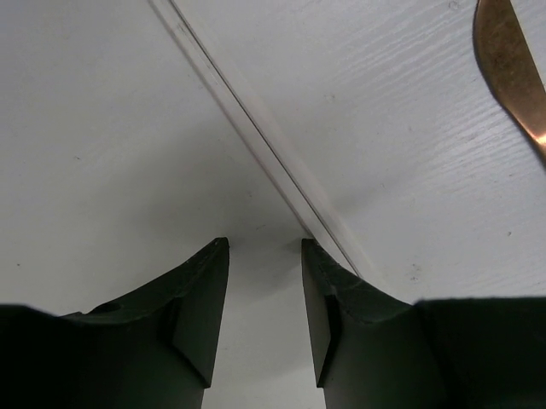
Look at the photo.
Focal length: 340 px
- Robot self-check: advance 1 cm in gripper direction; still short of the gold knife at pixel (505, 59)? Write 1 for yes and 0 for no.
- 1
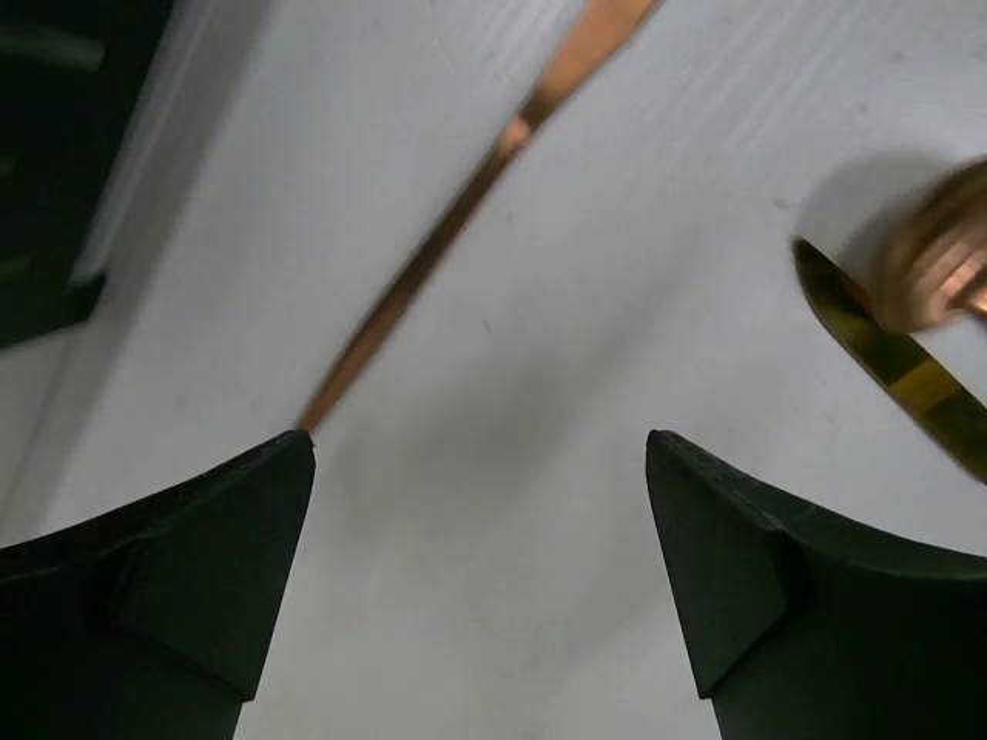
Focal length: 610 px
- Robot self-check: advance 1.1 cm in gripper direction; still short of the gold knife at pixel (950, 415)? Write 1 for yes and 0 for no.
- 1
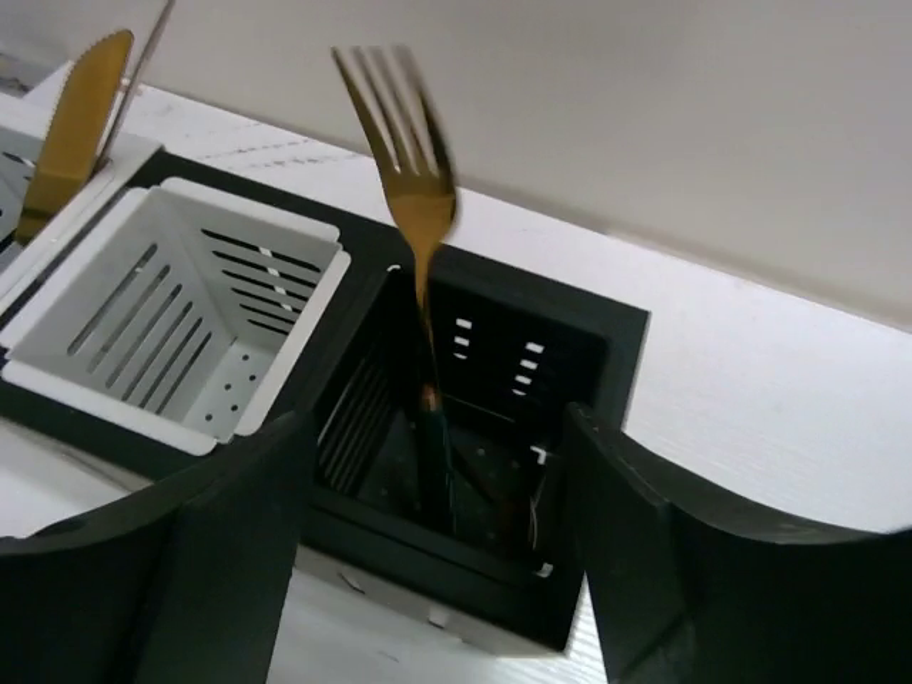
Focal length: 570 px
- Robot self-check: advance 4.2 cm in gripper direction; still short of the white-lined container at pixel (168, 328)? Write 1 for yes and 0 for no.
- 1
